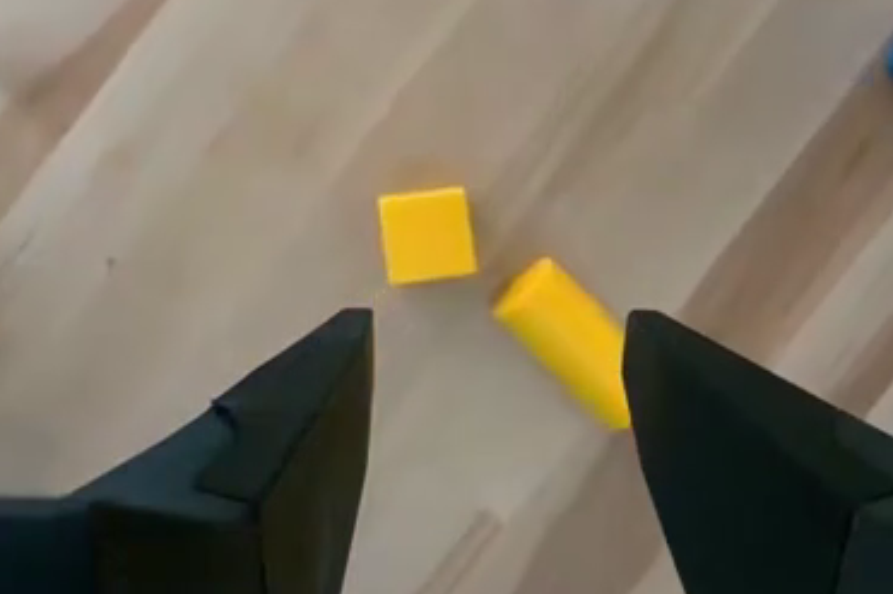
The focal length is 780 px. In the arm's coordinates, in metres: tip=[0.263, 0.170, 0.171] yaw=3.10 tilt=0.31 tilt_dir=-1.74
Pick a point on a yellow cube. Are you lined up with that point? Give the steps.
Yellow cube: pixel (429, 232)
Going straight down, the gripper lands at: (455, 253)
Error right in the picture ≈ -0.008 m
Error up in the picture ≈ 0.007 m
Picture right, in the arm's axes = (cos(yaw), sin(yaw)) = (cos(3.10), sin(3.10)) = (-0.999, 0.042)
Picture up, in the arm's axes = (-sin(yaw), cos(yaw)) = (-0.042, -0.999)
Move = error right * picture right + error up * picture up = -0.008 * (-0.999, 0.042) + 0.007 * (-0.042, -0.999) = (0.008, -0.007) m
New position = tip + move = (0.263, 0.170) + (0.008, -0.007) = (0.271, 0.163) m
Length of the move = sqrt(0.008^2 + (-0.007)^2) = 0.011 m
Lined up (within 0.02 m)? 0.011 < 0.02, so yes
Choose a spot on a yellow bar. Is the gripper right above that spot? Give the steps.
Yellow bar: pixel (562, 333)
Going straight down, the gripper lands at: (455, 253)
Error right in the picture ≈ 0.037 m
Error up in the picture ≈ -0.029 m
Picture right, in the arm's axes = (cos(yaw), sin(yaw)) = (cos(3.10), sin(3.10)) = (-0.999, 0.042)
Picture up, in the arm's axes = (-sin(yaw), cos(yaw)) = (-0.042, -0.999)
Move = error right * picture right + error up * picture up = 0.037 * (-0.999, 0.042) + (-0.029) * (-0.042, -0.999) = (-0.036, 0.031) m
New position = tip + move = (0.263, 0.170) + (-0.036, 0.031) = (0.227, 0.201) m
Length of the move = sqrt((-0.036)^2 + 0.031^2) = 0.048 m
Lined up (within 0.02 m)? 0.048 >= 0.02, so no
